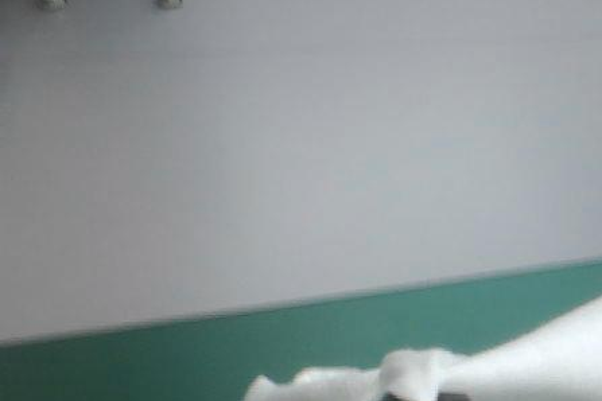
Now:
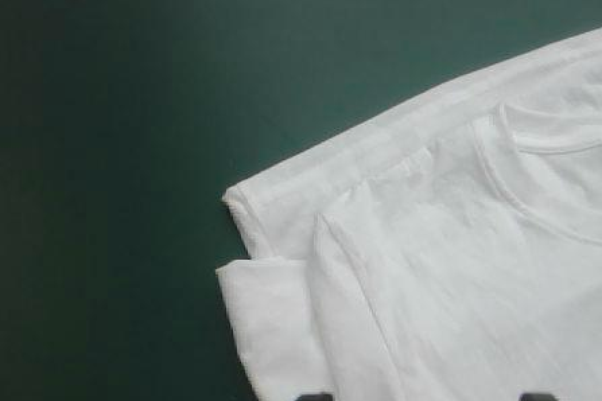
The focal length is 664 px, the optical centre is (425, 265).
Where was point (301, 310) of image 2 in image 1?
out of view
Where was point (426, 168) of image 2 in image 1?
out of view
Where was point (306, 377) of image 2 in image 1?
out of view
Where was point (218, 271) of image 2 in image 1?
out of view
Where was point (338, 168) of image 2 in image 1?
out of view
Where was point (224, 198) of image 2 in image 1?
out of view
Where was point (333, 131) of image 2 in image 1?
out of view
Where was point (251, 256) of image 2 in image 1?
out of view
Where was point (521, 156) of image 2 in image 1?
out of view
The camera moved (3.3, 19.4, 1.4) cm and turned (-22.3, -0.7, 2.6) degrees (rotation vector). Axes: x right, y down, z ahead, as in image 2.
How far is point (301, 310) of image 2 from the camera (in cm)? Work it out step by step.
In image 1: out of view, so can't triangulate
Depth by eye: about 37.5 cm
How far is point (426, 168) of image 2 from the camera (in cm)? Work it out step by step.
In image 1: out of view, so can't triangulate
Depth by eye: about 41.7 cm
